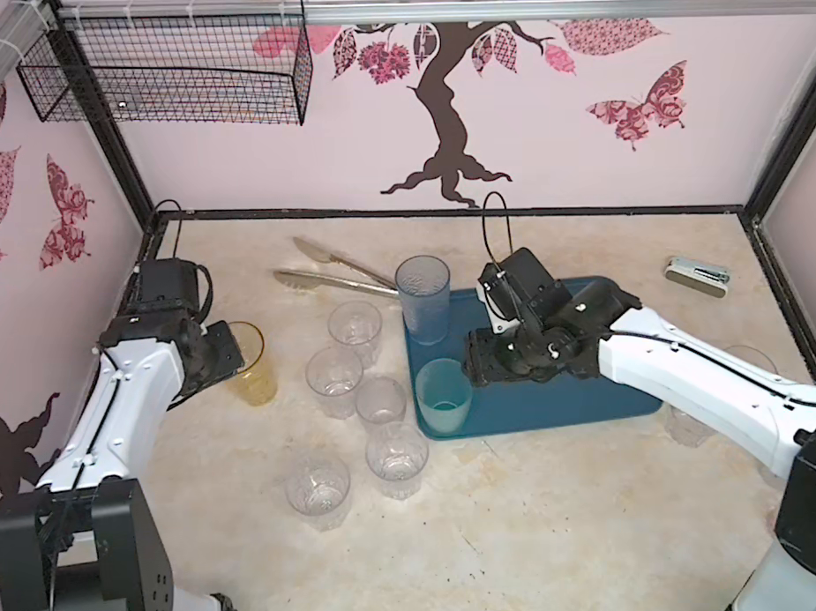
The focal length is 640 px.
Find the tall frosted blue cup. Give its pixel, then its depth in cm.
(423, 280), 101.2 cm
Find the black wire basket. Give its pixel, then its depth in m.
(243, 70), 0.822 m
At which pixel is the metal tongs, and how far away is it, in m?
(343, 272), 1.137 m
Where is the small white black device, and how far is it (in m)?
(712, 280), 1.107 m
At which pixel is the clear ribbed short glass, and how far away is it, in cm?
(318, 487), 88.6 cm
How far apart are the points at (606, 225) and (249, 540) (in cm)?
82.0
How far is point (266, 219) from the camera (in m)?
1.251
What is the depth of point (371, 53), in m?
1.028
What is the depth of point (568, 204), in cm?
126.5
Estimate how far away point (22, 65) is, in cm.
82.3
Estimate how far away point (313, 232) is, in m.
1.211
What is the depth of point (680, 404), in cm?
54.7
